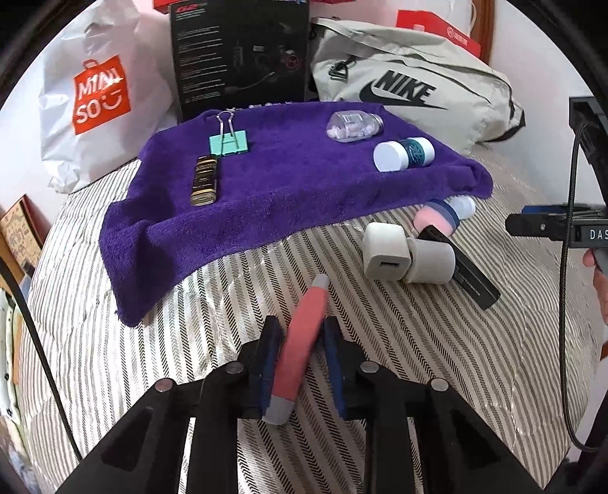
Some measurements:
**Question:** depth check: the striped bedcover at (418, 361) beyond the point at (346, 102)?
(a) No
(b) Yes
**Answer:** (a) No

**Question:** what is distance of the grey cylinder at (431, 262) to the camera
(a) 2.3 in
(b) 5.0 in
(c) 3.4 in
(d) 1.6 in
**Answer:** (b) 5.0 in

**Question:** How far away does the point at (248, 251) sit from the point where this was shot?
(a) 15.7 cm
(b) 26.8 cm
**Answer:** (a) 15.7 cm

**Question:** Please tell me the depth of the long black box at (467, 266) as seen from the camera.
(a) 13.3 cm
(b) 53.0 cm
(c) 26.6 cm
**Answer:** (a) 13.3 cm

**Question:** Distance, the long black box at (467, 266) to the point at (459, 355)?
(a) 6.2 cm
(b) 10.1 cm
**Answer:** (a) 6.2 cm

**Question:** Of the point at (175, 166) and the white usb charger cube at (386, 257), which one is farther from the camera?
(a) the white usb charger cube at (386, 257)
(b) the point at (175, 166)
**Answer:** (b) the point at (175, 166)

